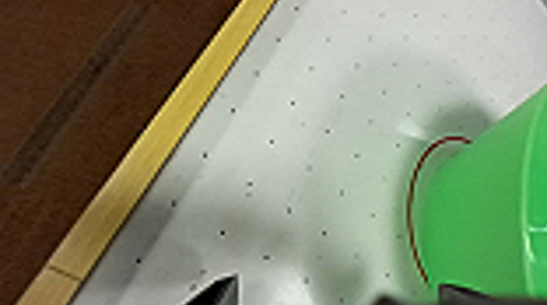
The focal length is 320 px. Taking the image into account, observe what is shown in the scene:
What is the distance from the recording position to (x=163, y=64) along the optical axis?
92.7 centimetres

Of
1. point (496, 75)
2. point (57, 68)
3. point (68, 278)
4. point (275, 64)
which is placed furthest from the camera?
point (57, 68)

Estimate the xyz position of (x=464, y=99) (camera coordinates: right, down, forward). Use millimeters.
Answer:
(147, -41, 242)

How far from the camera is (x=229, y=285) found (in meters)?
0.110

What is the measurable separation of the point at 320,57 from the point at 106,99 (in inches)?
31.90

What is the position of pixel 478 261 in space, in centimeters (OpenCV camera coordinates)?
(9.0, 4.8, 13.8)

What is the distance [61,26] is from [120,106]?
0.239 meters

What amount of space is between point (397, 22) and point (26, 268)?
2.840ft

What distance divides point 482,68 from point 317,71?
17.1 cm

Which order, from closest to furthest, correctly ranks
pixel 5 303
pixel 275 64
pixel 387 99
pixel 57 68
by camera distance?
pixel 275 64 → pixel 387 99 → pixel 5 303 → pixel 57 68

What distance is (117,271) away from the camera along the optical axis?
12.2 centimetres

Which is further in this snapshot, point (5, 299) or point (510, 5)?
point (5, 299)

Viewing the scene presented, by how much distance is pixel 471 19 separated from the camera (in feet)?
0.870

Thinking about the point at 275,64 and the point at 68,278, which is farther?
the point at 275,64

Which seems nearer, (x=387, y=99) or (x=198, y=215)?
(x=198, y=215)

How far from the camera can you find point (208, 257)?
13.8 cm

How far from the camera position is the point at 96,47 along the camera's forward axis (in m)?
0.848

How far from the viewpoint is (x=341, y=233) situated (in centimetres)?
17.2

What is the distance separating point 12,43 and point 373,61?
2.942 ft

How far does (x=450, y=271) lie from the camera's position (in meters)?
0.160

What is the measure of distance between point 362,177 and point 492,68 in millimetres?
182

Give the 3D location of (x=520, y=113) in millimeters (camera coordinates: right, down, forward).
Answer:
(111, -17, 141)

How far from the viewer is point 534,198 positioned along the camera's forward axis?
0.236 meters
